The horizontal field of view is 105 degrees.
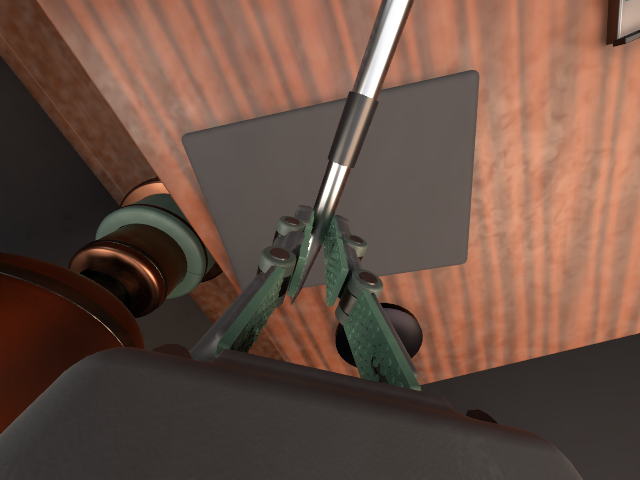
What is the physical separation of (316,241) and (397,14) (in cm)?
13.5

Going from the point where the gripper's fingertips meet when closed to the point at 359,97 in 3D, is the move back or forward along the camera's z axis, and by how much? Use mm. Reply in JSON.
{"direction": "back", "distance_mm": 30}

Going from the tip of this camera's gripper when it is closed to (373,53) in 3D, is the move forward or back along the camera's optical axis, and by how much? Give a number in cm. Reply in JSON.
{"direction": "back", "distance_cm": 3.7}

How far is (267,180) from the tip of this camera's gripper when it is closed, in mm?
297

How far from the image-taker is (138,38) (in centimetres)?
37.1

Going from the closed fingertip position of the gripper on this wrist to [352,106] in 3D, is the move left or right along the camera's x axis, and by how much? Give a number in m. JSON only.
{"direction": "right", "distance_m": 0.020}

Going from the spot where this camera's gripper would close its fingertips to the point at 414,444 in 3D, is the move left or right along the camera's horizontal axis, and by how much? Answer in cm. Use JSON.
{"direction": "right", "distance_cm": 1.6}

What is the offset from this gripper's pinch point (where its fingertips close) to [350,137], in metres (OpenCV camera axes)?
(0.019, -0.060, -0.021)

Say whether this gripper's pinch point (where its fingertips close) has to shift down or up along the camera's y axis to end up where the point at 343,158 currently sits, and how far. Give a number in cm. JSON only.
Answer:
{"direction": "up", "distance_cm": 4.9}

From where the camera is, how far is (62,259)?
3.133 feet

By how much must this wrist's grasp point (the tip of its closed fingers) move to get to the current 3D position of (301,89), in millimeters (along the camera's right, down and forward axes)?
(-29, -237, 224)

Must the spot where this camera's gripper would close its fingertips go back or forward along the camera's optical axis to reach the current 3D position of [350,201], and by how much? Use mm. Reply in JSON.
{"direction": "forward", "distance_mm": 277}

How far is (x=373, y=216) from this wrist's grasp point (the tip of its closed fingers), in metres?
0.308

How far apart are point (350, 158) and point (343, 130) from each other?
1.7cm

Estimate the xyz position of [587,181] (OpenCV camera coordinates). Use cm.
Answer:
(48.3, -10.6, 44.8)

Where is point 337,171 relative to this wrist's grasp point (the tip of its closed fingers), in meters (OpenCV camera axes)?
(0.012, -0.042, -0.010)

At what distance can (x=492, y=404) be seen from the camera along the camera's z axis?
1.530m

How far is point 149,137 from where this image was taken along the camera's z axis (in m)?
0.430

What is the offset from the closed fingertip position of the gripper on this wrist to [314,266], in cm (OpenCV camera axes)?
(-1.0, 5.6, 33.7)
